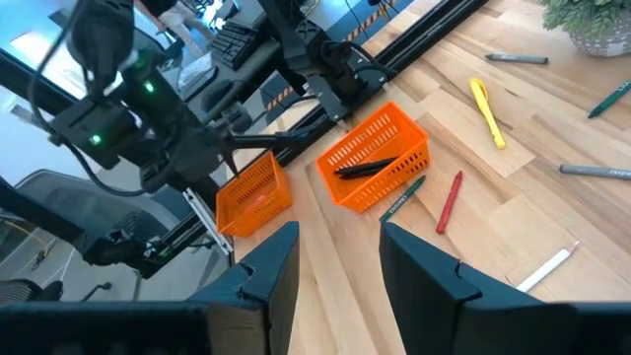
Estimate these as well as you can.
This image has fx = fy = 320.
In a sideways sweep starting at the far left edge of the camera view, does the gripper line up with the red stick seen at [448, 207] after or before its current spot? after
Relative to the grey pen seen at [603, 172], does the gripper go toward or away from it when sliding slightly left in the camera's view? away from
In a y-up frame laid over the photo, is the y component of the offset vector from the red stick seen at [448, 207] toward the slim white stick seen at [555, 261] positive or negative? negative
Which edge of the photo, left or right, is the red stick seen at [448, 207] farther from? left
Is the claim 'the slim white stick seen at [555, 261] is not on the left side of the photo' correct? yes
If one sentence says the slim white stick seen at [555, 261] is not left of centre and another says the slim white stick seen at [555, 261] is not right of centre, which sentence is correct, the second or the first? the first
